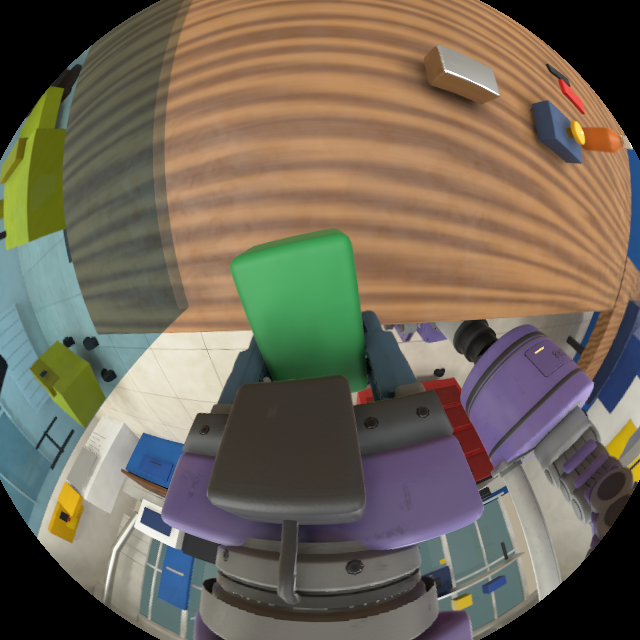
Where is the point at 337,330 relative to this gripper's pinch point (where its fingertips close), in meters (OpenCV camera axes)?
(0.011, -0.005, -0.048)

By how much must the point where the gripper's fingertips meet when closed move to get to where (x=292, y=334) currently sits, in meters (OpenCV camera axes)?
(-0.012, -0.003, -0.047)

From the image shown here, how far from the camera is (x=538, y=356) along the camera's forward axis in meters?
0.30

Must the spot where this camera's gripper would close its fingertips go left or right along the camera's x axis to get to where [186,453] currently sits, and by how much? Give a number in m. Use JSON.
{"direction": "left", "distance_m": 0.045}

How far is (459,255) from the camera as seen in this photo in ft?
0.92

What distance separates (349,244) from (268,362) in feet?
0.26

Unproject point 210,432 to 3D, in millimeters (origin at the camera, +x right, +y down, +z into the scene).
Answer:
(-41, 42, 65)

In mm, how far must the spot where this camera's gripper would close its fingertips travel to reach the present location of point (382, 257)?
185

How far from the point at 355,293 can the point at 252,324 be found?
2.15 inches

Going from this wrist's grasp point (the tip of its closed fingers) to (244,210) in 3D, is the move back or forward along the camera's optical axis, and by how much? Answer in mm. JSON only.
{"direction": "forward", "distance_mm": 93}

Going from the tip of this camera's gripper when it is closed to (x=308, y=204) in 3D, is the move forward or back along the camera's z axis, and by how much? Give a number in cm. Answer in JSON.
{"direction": "forward", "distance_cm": 9.2}

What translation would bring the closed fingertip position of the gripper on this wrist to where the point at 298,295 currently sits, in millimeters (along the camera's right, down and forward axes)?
(-8, -22, -58)

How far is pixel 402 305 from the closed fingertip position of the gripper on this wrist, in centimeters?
21.3

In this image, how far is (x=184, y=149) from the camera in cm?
19.5

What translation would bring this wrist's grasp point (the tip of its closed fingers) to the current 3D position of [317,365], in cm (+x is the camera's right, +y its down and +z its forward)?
(0.1, 1.5, -3.7)

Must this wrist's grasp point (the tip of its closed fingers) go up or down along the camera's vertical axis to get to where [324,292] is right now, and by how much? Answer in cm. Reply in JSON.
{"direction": "up", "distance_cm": 2.4}

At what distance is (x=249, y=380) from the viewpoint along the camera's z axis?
0.342 ft

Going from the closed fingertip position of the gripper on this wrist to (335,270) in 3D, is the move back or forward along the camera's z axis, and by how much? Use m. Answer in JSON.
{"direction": "back", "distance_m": 0.063}

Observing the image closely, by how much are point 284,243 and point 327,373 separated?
7.6 centimetres

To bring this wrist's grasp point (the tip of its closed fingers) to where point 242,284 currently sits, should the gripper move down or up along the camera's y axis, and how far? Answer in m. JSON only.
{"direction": "up", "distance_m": 0.028}
